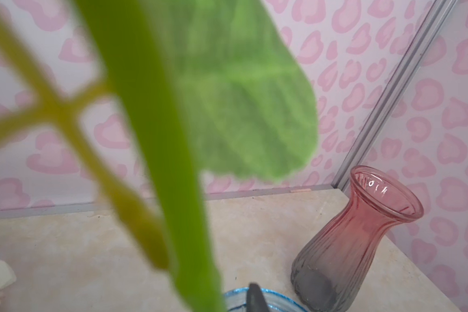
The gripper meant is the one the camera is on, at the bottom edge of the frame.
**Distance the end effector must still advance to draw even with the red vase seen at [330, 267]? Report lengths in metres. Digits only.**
0.22

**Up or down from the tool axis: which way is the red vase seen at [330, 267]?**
down

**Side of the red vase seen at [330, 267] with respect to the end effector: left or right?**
right

